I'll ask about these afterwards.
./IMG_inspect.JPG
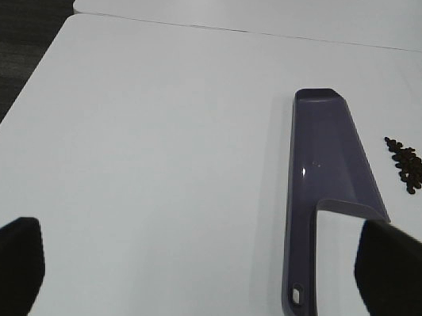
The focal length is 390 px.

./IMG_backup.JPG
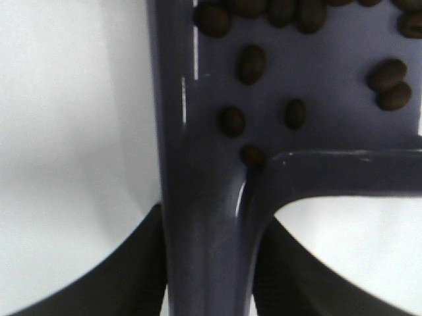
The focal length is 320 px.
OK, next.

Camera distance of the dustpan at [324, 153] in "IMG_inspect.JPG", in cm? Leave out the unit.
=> 49.6
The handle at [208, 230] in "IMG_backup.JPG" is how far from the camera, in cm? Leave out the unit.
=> 12.7
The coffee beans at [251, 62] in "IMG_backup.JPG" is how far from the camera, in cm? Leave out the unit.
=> 9.9
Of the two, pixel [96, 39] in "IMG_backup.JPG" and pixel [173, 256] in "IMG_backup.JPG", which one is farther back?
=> pixel [173, 256] in "IMG_backup.JPG"
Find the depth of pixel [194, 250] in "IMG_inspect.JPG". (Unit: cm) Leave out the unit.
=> 40.1
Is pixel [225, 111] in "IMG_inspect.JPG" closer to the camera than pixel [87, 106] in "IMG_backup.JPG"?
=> no
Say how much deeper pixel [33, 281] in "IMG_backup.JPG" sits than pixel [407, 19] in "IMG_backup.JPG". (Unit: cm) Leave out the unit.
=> 5.0
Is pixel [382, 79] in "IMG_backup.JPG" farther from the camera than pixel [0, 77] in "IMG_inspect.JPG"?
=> no
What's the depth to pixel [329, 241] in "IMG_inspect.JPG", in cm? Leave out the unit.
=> 42.0
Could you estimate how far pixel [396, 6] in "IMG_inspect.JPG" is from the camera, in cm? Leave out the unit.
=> 74.7
